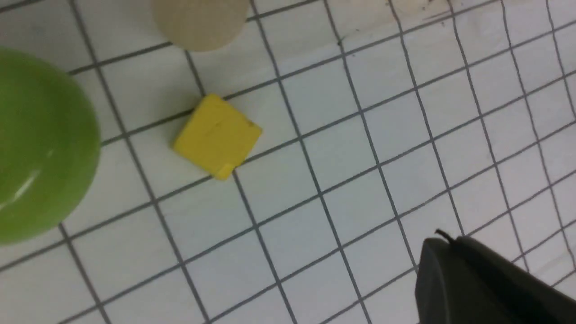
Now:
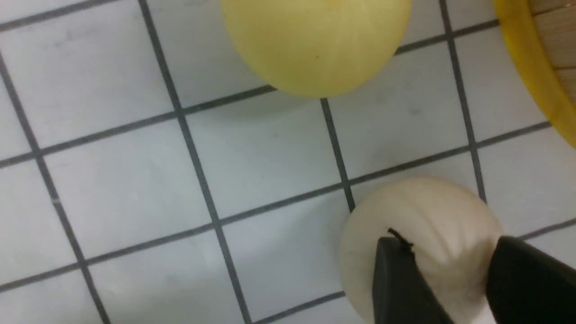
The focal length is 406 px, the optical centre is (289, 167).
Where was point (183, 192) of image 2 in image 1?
out of view
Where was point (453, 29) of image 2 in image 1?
out of view
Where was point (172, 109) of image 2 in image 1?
out of view
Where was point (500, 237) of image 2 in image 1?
on the gripper
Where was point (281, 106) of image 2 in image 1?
out of view
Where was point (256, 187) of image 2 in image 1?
out of view
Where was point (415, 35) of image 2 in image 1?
out of view
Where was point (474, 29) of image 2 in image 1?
out of view
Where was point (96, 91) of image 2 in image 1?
out of view
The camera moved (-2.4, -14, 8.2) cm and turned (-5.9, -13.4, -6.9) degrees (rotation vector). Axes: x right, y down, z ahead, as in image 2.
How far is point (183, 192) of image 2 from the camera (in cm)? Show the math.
Match in image 1: out of view, so can't triangulate
Estimated depth ≈ 13.8 cm
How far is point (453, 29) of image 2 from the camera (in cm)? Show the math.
Match in image 1: out of view, so can't triangulate
Estimated depth ≈ 13.9 cm
